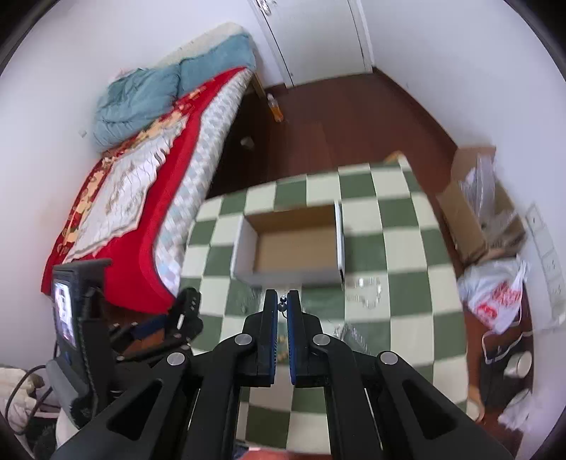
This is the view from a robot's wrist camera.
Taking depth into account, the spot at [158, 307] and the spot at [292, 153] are 109.6 cm apart.
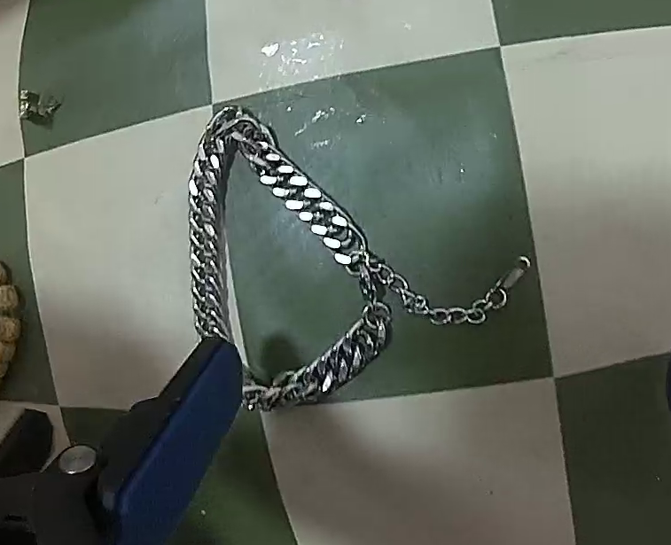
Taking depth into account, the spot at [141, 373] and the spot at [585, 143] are 13.5 cm apart.
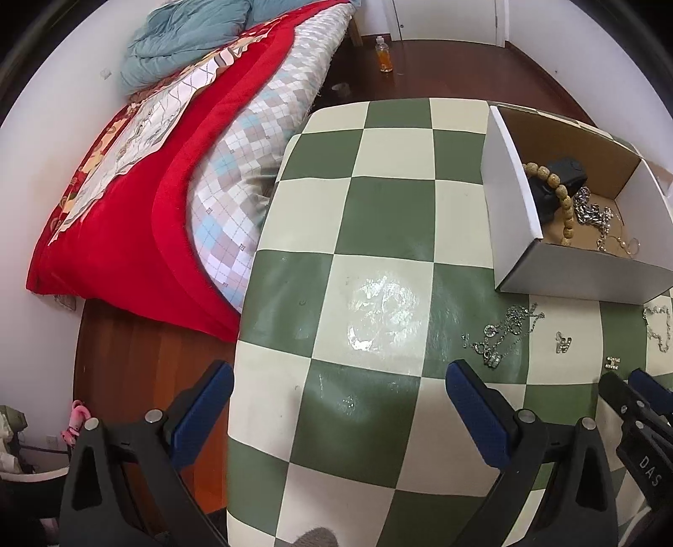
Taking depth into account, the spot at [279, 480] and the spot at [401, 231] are 21.0 cm apart.
